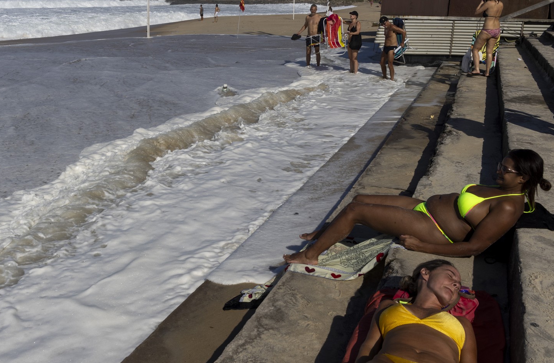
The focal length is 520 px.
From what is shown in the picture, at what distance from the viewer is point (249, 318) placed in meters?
2.98

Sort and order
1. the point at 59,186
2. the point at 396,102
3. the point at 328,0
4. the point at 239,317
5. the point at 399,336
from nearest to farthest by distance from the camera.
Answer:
the point at 399,336 → the point at 239,317 → the point at 59,186 → the point at 396,102 → the point at 328,0

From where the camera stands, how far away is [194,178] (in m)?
5.97

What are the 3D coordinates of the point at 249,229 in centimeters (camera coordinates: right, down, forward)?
(-25, 44, 472)

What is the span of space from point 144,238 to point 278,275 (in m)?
1.47

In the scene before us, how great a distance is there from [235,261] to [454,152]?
2.66 metres

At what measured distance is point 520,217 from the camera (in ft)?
10.6

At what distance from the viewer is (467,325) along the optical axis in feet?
7.95

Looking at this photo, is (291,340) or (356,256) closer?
(291,340)

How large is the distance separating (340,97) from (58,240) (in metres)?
7.23

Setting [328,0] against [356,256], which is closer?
[356,256]

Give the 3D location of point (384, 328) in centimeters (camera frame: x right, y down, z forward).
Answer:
(49, 67, 238)

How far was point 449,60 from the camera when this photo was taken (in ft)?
47.1

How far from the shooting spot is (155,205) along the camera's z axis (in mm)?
5196

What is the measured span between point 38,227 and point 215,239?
1.65 metres

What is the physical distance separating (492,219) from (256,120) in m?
6.17

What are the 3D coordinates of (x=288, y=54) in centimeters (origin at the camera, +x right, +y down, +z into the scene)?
(40, -442, 1796)

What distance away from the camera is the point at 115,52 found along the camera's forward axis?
16746mm

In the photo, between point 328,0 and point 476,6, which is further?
point 328,0

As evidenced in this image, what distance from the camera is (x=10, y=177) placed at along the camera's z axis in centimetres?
590

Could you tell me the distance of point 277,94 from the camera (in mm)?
10670

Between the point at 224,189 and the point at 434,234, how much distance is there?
2845 mm

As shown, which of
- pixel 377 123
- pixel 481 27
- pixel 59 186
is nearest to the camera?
pixel 59 186
